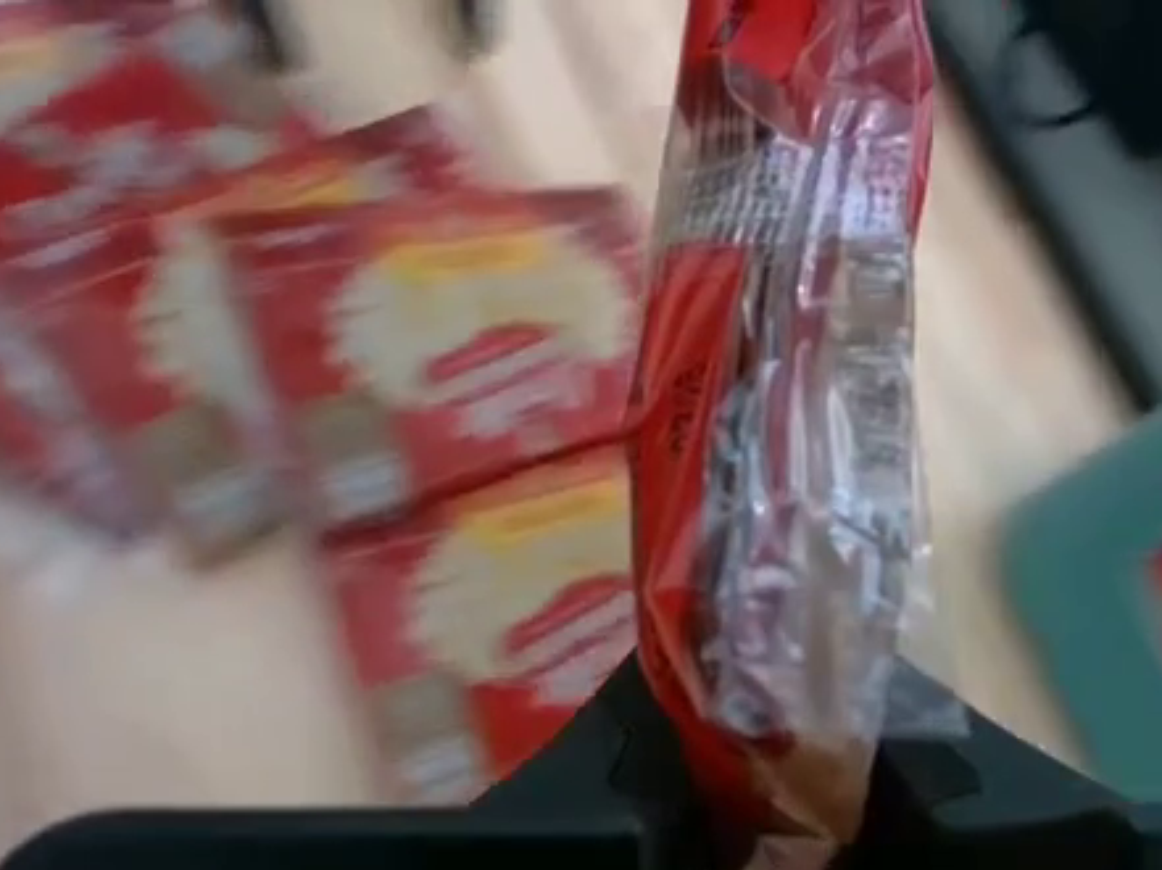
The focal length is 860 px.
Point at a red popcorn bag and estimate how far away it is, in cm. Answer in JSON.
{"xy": [443, 312], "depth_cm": 29.8}
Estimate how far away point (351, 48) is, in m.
0.364
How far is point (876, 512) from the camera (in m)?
0.070
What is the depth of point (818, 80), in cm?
8.1
